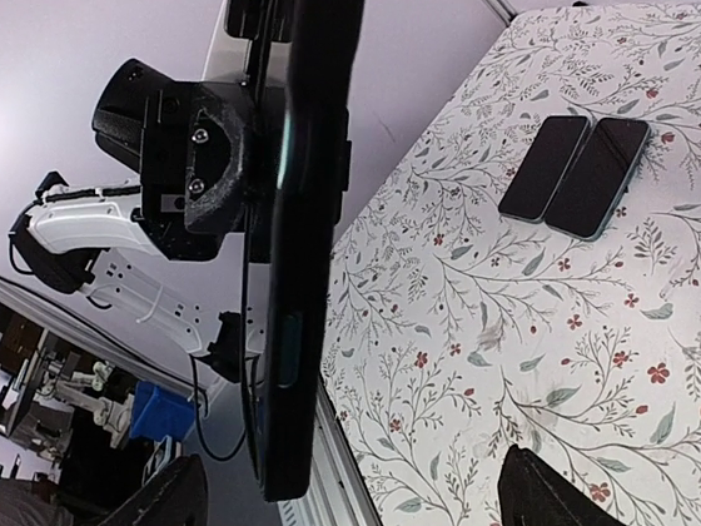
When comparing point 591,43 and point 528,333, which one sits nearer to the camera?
point 528,333

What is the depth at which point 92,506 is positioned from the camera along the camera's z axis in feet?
7.449

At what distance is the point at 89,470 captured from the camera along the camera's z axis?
8.525 ft

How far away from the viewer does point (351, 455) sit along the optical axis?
0.458 m

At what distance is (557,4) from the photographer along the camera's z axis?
1.947ft

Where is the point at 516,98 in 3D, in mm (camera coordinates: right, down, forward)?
(239, -237, 553)

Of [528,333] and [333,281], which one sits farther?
[333,281]

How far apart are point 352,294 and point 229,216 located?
48.4cm

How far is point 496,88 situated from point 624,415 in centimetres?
52.3

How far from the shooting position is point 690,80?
0.322m

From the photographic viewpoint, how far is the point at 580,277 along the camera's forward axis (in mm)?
349

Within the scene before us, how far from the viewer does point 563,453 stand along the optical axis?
0.278m

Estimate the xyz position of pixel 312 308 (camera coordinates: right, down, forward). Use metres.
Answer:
(-0.007, 0.009, 0.083)

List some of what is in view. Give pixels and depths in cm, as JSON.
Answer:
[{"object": "phone", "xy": [301, 214], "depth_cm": 7.6}]

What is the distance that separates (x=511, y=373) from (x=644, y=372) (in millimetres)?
125

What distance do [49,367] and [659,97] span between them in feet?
4.095

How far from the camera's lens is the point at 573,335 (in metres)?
0.326

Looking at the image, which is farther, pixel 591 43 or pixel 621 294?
pixel 591 43
